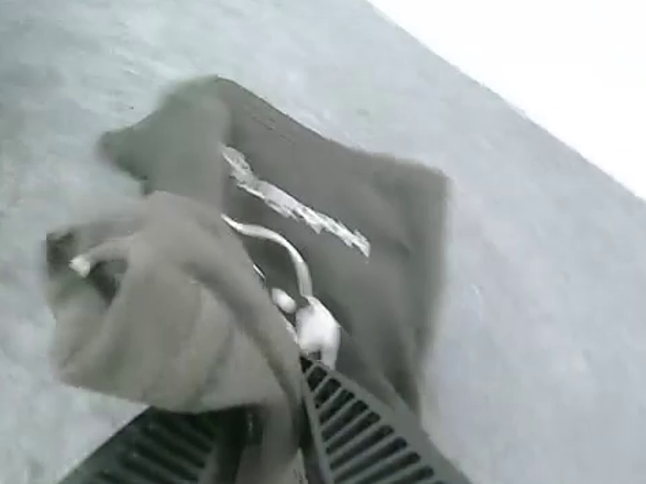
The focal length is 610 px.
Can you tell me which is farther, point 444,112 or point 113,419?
point 444,112

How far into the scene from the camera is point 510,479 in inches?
15.79

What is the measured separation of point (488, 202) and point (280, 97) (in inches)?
7.02

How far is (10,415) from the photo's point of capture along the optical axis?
12.13 inches

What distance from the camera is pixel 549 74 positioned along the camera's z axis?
1.602ft

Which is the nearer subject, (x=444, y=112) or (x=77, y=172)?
(x=77, y=172)

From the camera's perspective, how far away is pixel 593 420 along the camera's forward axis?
1.455ft

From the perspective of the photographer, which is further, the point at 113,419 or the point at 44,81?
the point at 44,81

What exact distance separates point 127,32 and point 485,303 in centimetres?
30.7

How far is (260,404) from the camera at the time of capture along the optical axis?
114mm

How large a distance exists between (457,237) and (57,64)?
0.291 m

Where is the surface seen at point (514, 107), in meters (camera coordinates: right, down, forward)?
(0.161, -0.113, 0.523)

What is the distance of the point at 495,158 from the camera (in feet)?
1.625

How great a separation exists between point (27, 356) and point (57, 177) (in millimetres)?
104

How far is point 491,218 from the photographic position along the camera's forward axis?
1.551ft

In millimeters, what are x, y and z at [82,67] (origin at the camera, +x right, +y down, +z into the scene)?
(-150, -108, 388)

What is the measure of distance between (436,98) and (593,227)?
0.168 metres

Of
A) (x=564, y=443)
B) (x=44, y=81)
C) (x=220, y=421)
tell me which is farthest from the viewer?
(x=564, y=443)

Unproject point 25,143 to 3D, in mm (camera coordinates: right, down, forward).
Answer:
(-172, -57, 359)

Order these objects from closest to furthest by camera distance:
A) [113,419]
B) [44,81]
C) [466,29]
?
[113,419], [44,81], [466,29]

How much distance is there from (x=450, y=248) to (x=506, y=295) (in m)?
0.054

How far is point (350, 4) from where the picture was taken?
19.41 inches

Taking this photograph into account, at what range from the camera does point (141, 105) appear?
394mm
